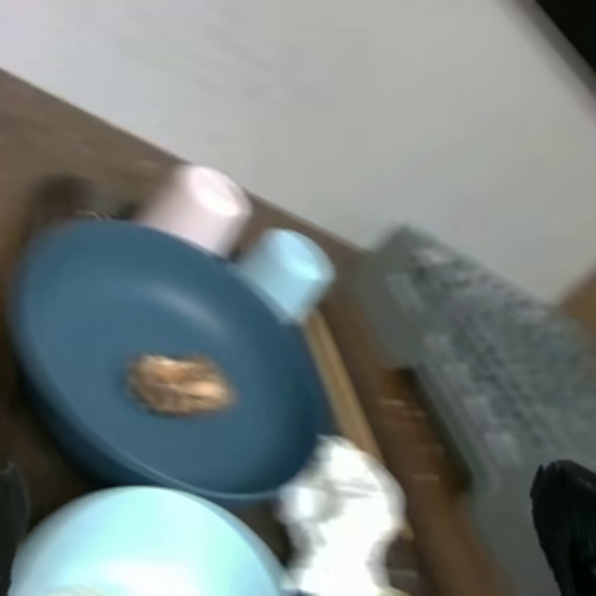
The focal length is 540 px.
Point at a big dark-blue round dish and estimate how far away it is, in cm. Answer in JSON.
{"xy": [123, 295], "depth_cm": 36.0}
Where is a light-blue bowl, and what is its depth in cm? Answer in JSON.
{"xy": [141, 540], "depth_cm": 23.4}
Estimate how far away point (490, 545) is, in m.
0.446
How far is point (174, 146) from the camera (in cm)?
60.7
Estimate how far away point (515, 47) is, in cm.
66.0
